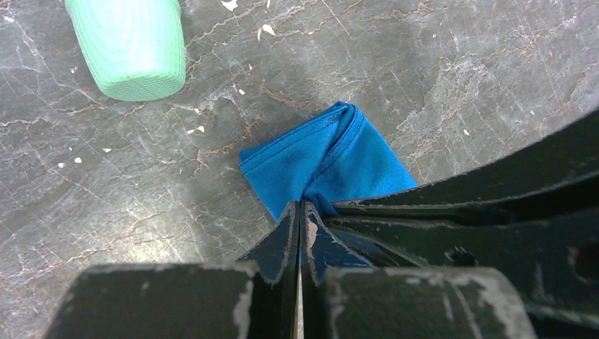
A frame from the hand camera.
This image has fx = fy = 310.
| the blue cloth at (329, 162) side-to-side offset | 1.6 centimeters to the right. |
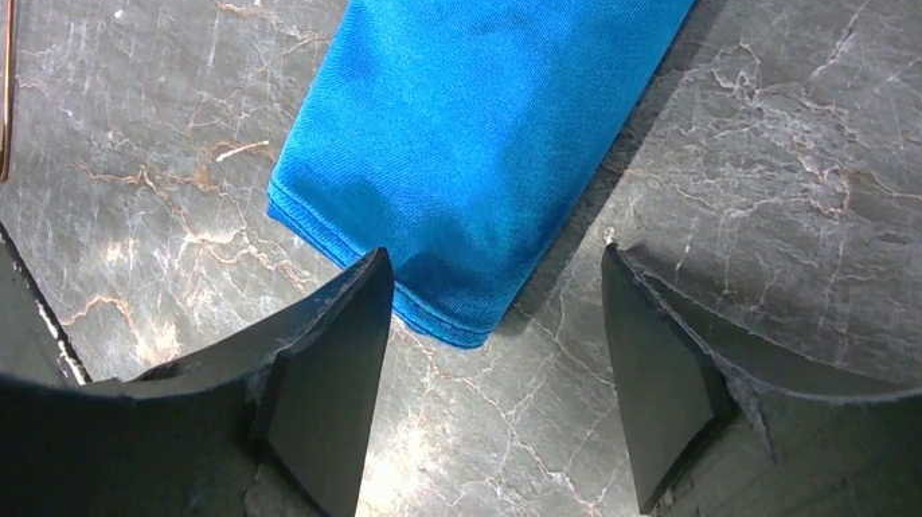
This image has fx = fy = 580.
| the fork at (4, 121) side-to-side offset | 29.6 centimeters to the left. |
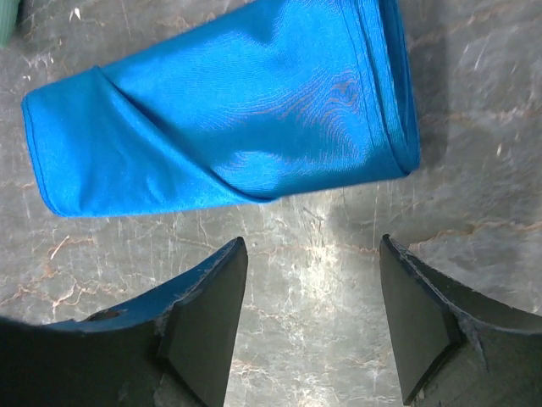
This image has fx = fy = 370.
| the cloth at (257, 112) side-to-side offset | 2.6 centimeters to the left. |
